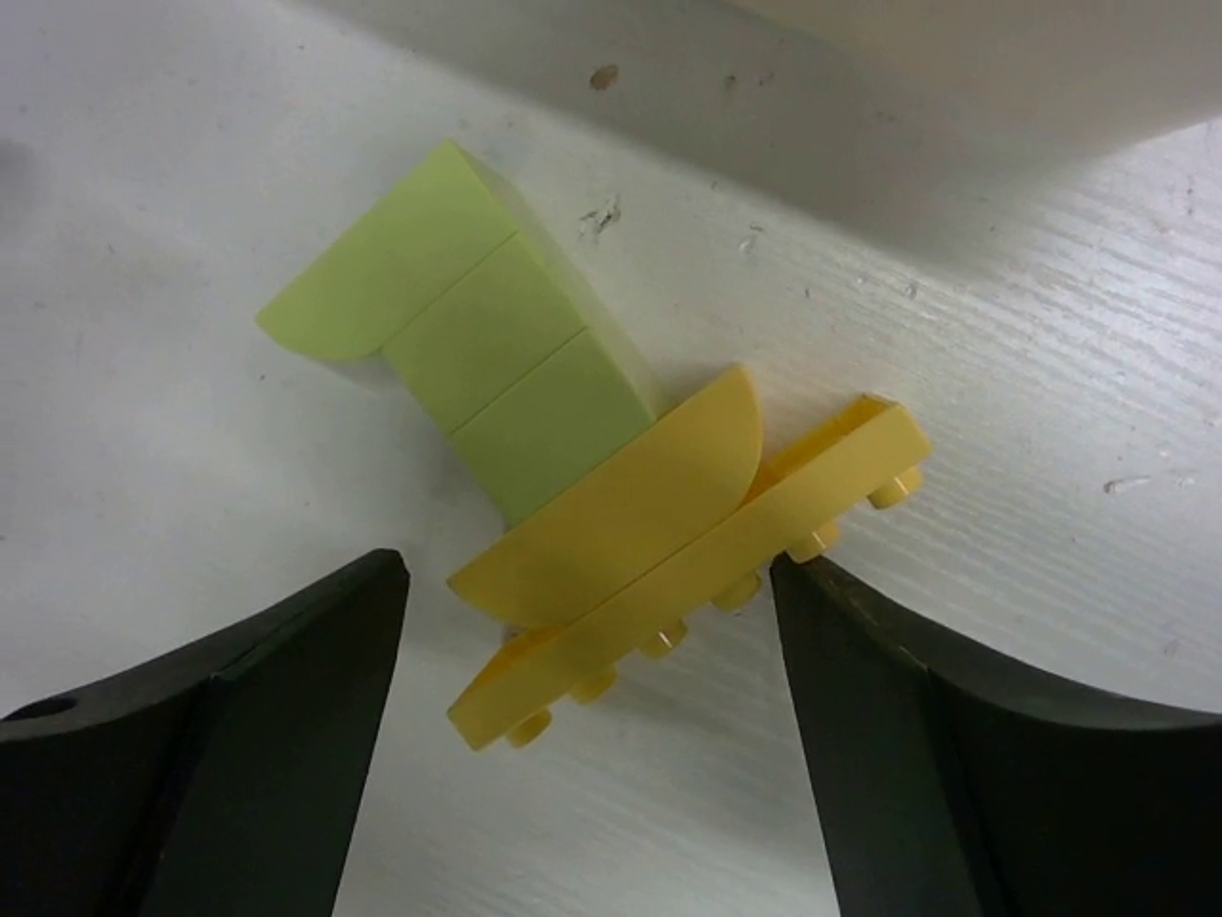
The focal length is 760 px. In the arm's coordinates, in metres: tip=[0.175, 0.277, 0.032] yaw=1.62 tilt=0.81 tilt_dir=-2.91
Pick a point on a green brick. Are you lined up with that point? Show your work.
Green brick: pixel (506, 316)
Going straight down, the gripper lands at: (588, 561)
Error right in the picture ≈ -0.007 m
Error up in the picture ≈ 0.045 m
Picture right, in the arm's axes = (cos(yaw), sin(yaw)) = (cos(1.62), sin(1.62)) = (-0.049, 0.999)
Picture up, in the arm's axes = (-sin(yaw), cos(yaw)) = (-0.999, -0.049)
Move = error right × picture right + error up × picture up = -0.007 × (-0.049, 0.999) + 0.045 × (-0.999, -0.049) = (-0.045, -0.009) m
New position = tip + move = (0.175, 0.277) + (-0.045, -0.009) = (0.130, 0.268) m
Length of the move = √((-0.045)² + (-0.009)²) = 0.046 m
Lined up (within 0.02 m)? 0.046 ≥ 0.02, so no
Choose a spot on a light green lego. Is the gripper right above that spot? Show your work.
Light green lego: pixel (440, 220)
Going straight down, the gripper lands at: (588, 561)
Error right in the picture ≈ -0.017 m
Error up in the picture ≈ 0.061 m
Picture right, in the arm's axes = (cos(yaw), sin(yaw)) = (cos(1.62), sin(1.62)) = (-0.049, 0.999)
Picture up, in the arm's axes = (-sin(yaw), cos(yaw)) = (-0.999, -0.049)
Move = error right × picture right + error up × picture up = -0.017 × (-0.049, 0.999) + 0.061 × (-0.999, -0.049) = (-0.060, -0.020) m
New position = tip + move = (0.175, 0.277) + (-0.060, -0.020) = (0.115, 0.257) m
Length of the move = √((-0.060)² + (-0.020)²) = 0.063 m
Lined up (within 0.02 m)? 0.063 ≥ 0.02, so no
